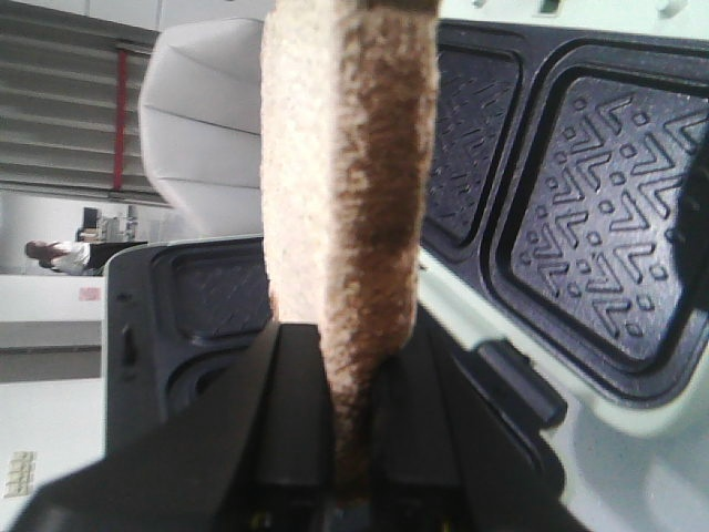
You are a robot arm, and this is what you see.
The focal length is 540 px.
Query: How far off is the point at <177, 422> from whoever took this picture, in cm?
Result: 7.8 centimetres
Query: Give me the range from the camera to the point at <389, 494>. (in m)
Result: 0.073 metres
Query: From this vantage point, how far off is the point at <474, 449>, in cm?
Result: 7.8 centimetres
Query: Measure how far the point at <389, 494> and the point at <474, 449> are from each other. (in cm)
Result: 1.4 centimetres
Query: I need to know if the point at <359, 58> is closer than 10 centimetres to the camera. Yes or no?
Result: yes
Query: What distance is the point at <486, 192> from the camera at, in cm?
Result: 30.0 centimetres
